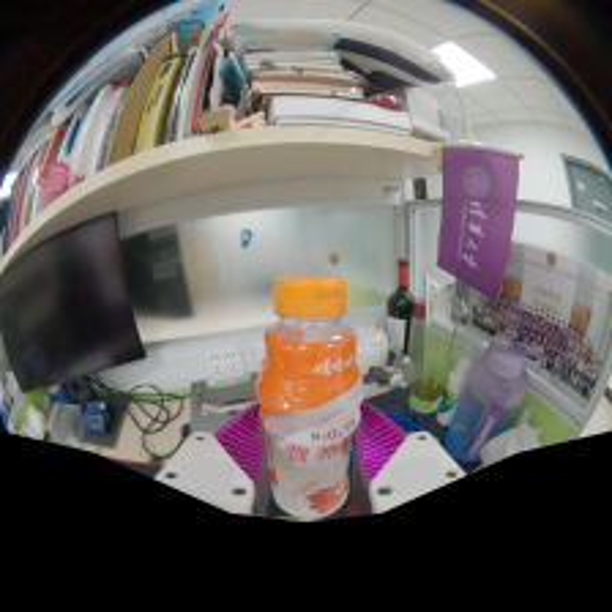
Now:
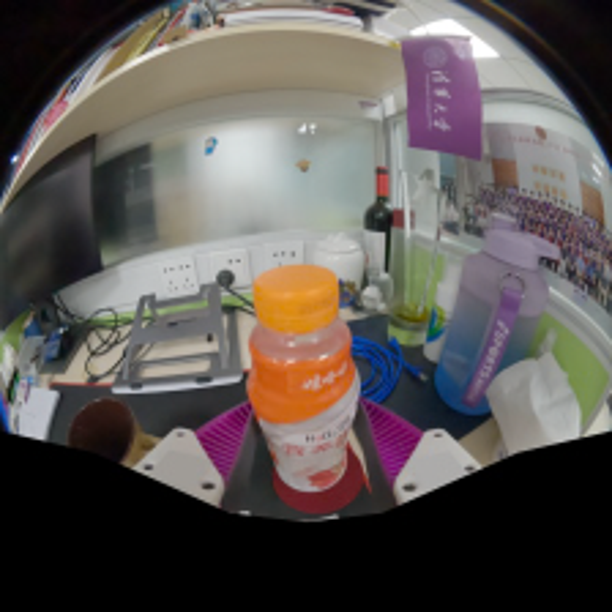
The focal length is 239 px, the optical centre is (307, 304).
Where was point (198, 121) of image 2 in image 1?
[231, 210]
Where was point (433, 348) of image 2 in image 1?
[444, 416]
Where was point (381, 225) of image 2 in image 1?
[402, 313]
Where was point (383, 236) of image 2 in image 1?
[404, 322]
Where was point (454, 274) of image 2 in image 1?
[463, 368]
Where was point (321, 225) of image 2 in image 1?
[348, 309]
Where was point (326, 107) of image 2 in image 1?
[353, 196]
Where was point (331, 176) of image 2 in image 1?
[357, 264]
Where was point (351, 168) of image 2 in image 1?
[373, 254]
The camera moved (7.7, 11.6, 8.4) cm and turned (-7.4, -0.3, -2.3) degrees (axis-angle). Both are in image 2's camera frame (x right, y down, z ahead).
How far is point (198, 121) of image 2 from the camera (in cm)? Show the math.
Same point in image 1: (231, 210)
Lens distortion: too large to triangulate
Depth by eye ~ 32.8 cm
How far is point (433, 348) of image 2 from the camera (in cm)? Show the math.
Same point in image 1: (444, 416)
Lens distortion: too large to triangulate
Depth by eye ~ 31.1 cm
